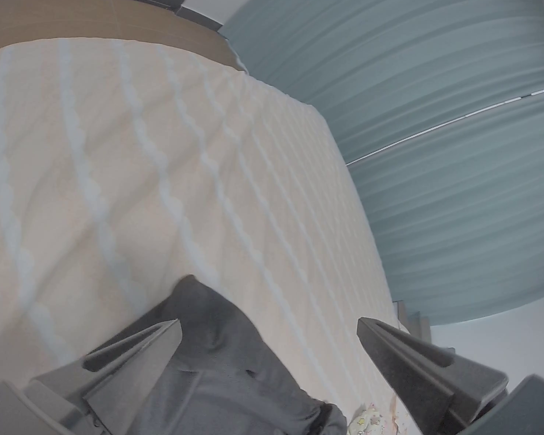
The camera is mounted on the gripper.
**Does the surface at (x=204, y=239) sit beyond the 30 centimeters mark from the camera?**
Nope

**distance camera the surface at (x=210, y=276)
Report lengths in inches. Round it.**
About 8 inches

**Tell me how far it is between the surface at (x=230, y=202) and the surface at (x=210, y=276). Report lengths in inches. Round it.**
About 4 inches

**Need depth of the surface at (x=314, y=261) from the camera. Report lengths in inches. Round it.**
About 15 inches

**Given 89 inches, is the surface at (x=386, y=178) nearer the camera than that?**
Yep

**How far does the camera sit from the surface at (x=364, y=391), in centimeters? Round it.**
About 42 centimeters

